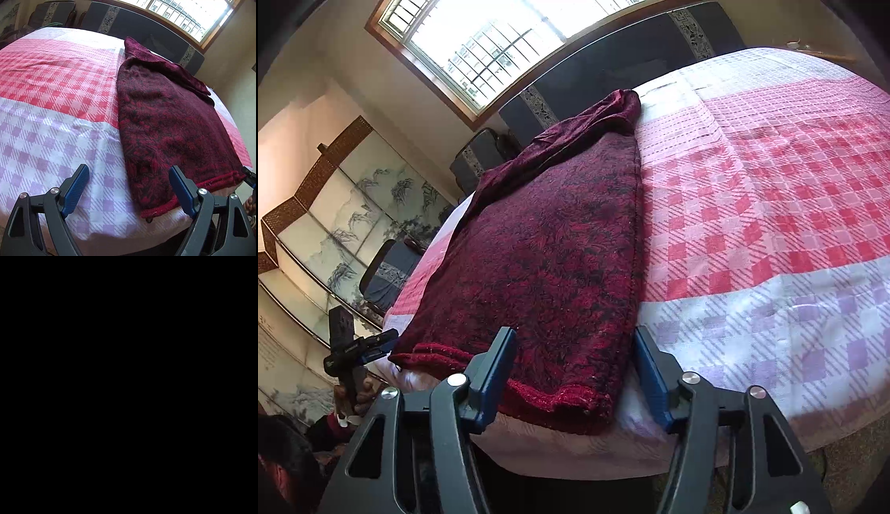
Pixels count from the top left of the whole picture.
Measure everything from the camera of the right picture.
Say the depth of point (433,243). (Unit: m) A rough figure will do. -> 0.83
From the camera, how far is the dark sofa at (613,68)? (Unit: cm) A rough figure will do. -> 95
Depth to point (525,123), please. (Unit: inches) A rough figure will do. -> 55
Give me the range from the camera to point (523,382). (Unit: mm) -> 133
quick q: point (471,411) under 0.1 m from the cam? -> Yep
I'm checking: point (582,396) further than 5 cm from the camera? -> Yep
